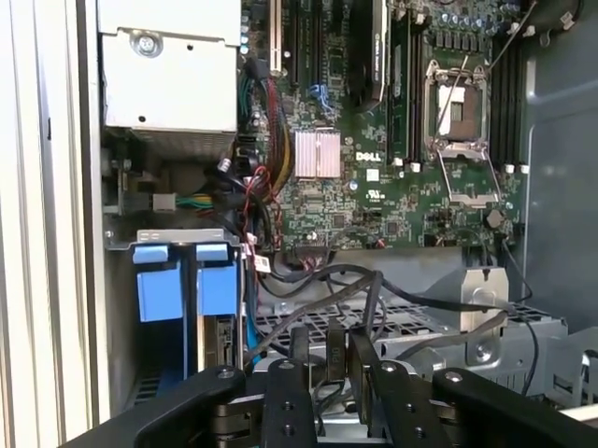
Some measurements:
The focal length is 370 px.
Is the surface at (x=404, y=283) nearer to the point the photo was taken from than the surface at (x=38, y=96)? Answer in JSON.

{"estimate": false}

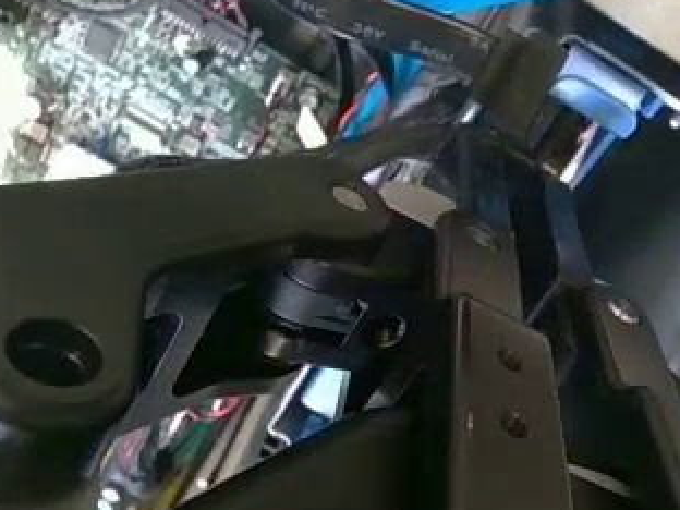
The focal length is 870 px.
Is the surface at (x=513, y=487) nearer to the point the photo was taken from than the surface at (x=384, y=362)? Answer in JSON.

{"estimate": true}

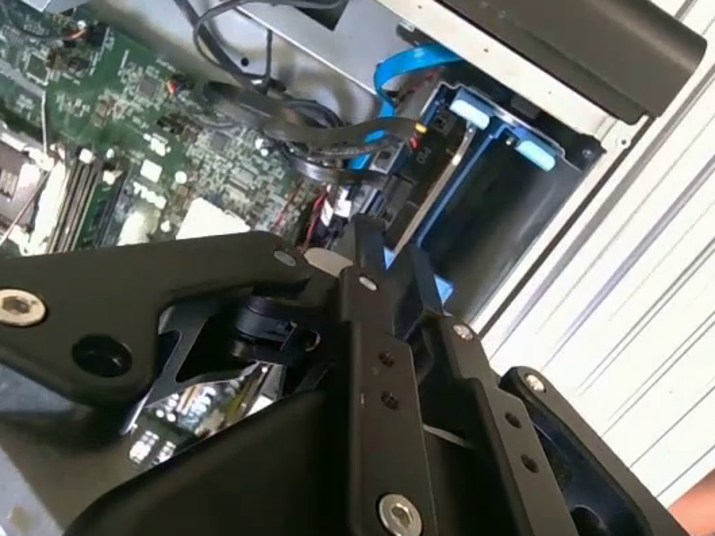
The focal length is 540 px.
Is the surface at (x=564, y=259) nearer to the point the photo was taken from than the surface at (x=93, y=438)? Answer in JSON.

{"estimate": false}

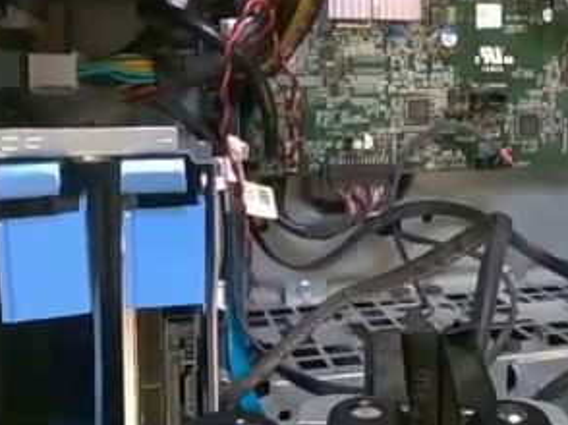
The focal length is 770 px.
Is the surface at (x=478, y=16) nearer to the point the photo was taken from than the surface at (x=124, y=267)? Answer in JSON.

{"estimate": false}

